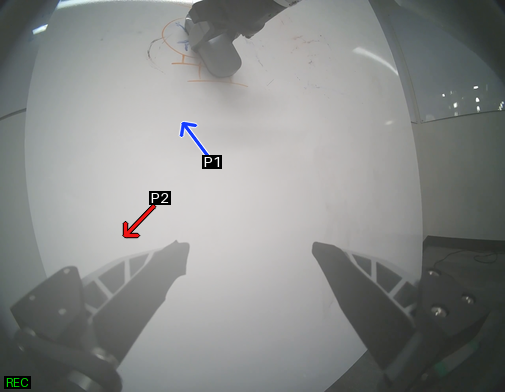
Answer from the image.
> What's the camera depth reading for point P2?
0.223 metres
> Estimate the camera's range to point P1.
0.264 metres
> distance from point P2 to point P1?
0.169 metres
